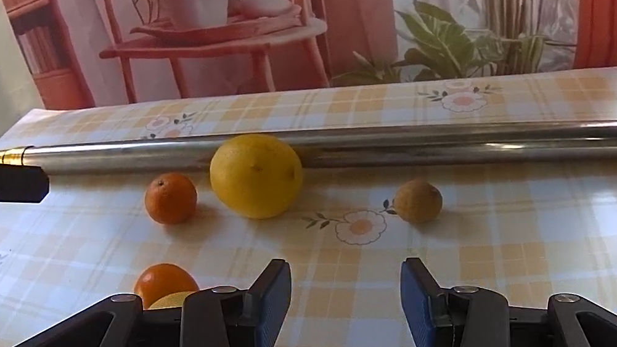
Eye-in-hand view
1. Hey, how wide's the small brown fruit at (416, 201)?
~2.8 cm
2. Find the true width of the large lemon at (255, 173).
~5.9 cm
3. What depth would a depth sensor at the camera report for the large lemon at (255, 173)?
~27.3 cm
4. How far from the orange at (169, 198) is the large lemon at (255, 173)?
~7.2 cm
